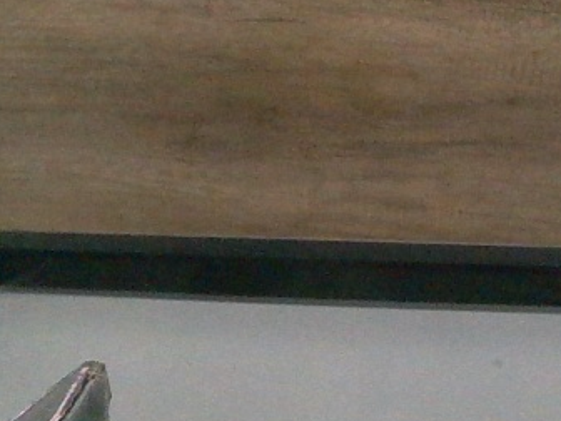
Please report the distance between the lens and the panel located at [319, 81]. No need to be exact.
About 31 inches
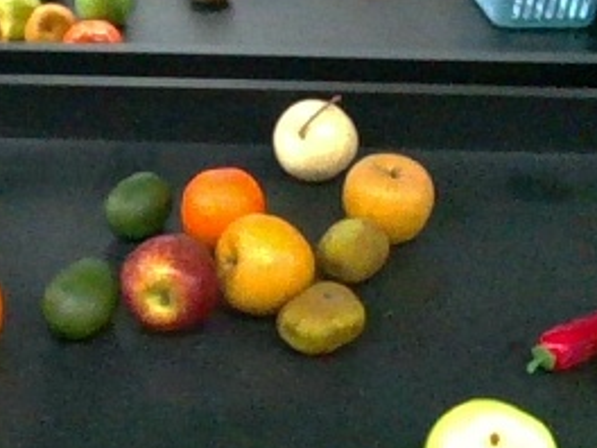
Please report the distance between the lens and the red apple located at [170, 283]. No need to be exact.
About 28 inches
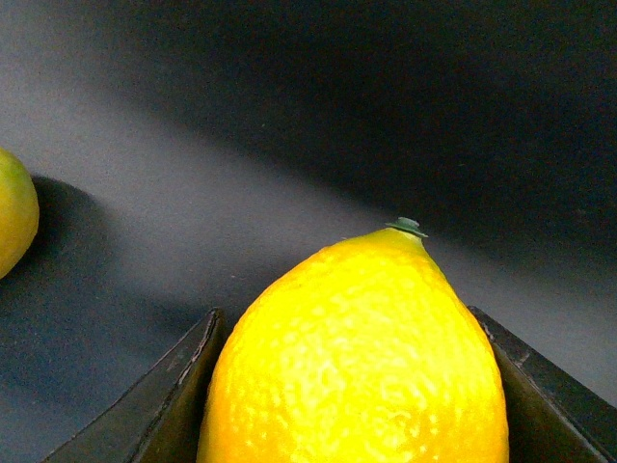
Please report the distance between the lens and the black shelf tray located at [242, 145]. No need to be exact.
About 7 inches
